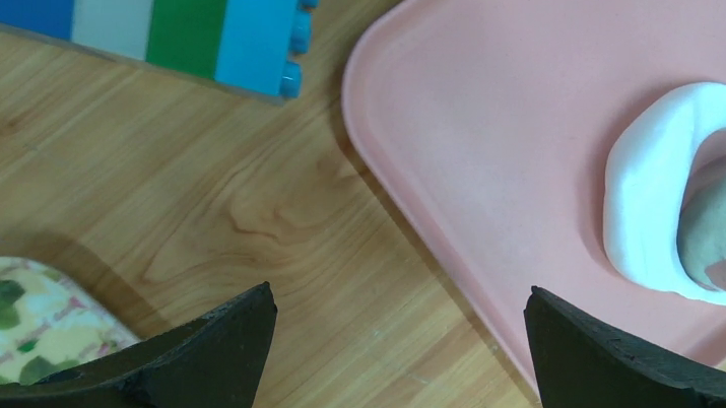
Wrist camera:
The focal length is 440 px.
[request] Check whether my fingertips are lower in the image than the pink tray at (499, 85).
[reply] Yes.
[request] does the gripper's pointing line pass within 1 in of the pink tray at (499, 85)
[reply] No.
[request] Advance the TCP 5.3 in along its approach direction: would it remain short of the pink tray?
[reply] No.
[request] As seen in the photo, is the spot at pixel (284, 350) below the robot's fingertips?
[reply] Yes.
